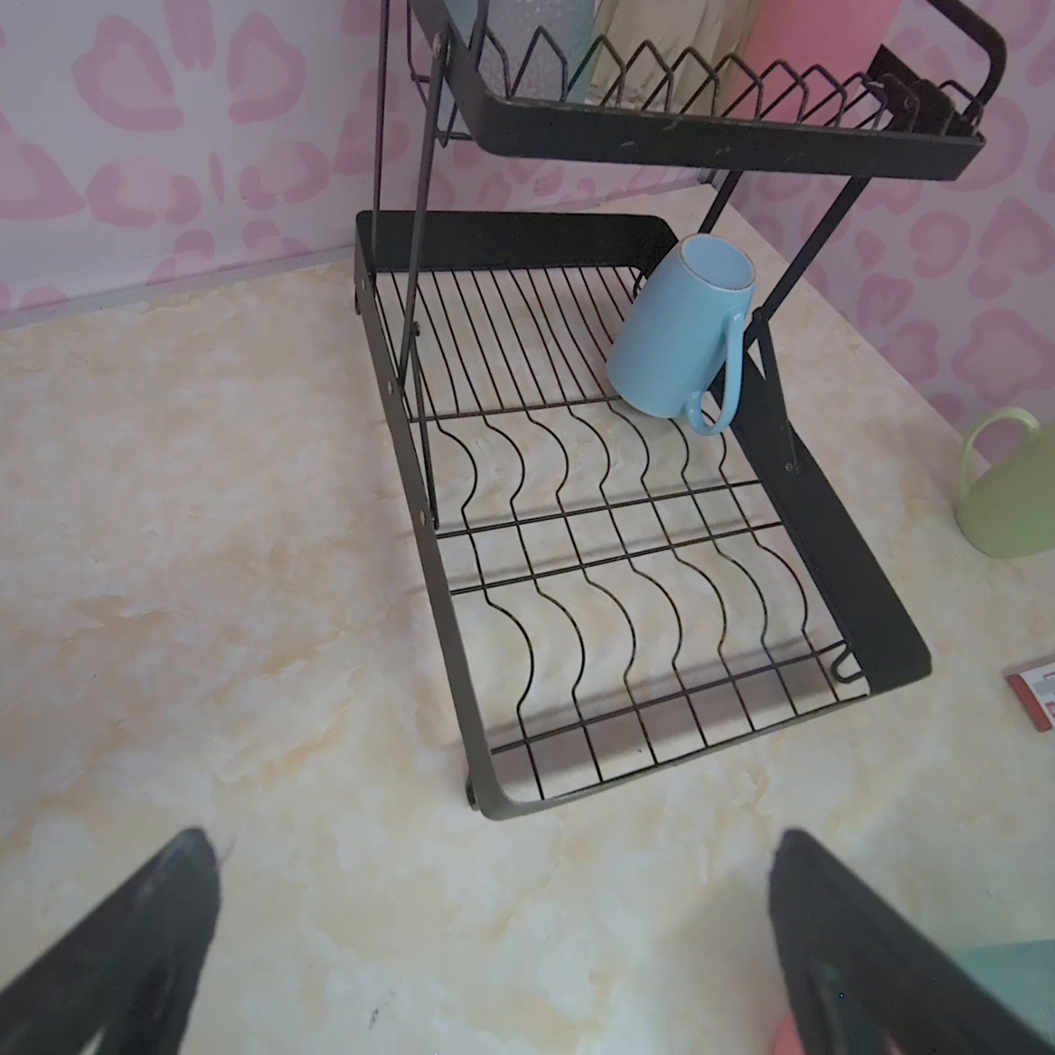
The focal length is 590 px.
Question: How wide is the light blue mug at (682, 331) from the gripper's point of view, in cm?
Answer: Close to 8.2 centimetres.

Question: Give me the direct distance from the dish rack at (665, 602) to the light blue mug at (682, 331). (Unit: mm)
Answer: They're about 178 millimetres apart.

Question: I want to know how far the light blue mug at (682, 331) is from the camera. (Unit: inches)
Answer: 16.3 inches or so.

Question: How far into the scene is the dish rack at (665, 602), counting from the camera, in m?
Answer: Depth: 0.396 metres.

